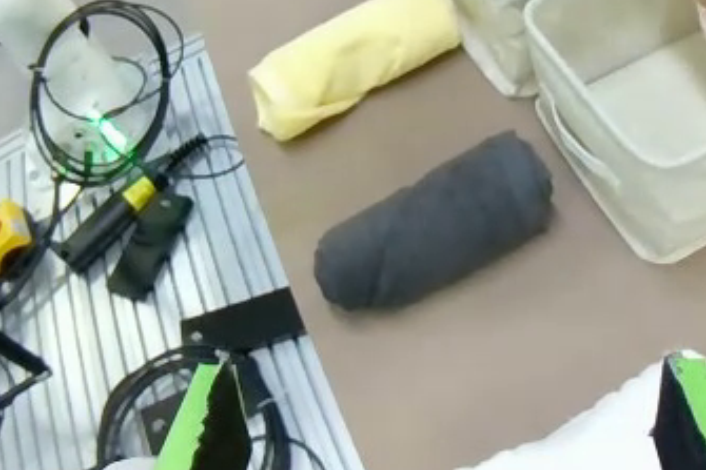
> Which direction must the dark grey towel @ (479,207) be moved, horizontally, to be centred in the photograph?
left
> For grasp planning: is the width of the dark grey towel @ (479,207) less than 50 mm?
no
